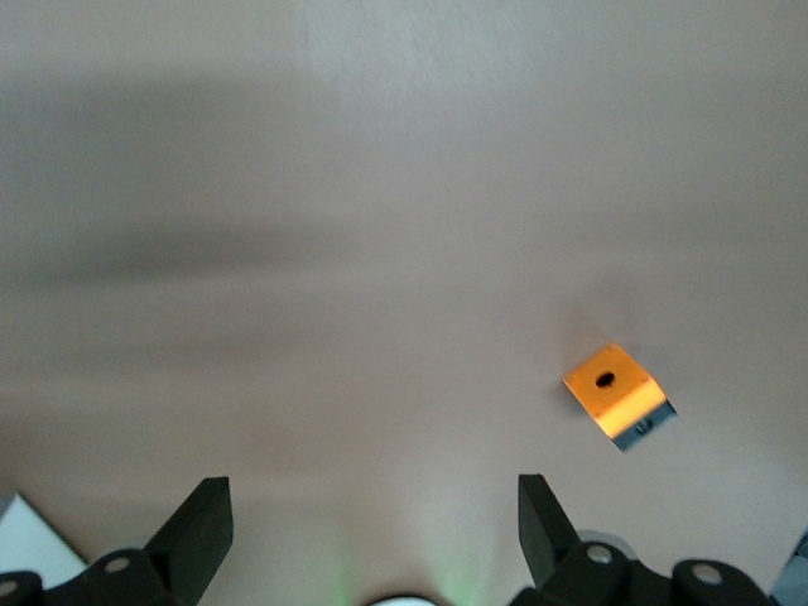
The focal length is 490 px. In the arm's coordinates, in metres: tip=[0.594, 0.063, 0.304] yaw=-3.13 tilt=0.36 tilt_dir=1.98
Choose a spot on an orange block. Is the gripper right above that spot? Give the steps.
Orange block: pixel (615, 394)
Where the gripper would land: (341, 227)
Gap right in the picture ≈ 0.266 m
Gap up in the picture ≈ -0.176 m
Picture right, in the arm's axes = (cos(yaw), sin(yaw)) = (cos(-3.13), sin(-3.13)) = (-1.000, -0.012)
Picture up, in the arm's axes = (-sin(yaw), cos(yaw)) = (0.012, -1.000)
Move = gap right · picture right + gap up · picture up = 0.266 · (-1.000, -0.012) + (-0.176) · (0.012, -1.000) = (-0.268, 0.173) m
Target = tip + move = (0.594, 0.063) + (-0.268, 0.173) = (0.326, 0.236) m
Distance to move = √((-0.268)² + 0.173²) = 0.319 m
Lined up (within 0.02 m)? 0.319 ≥ 0.02, so no
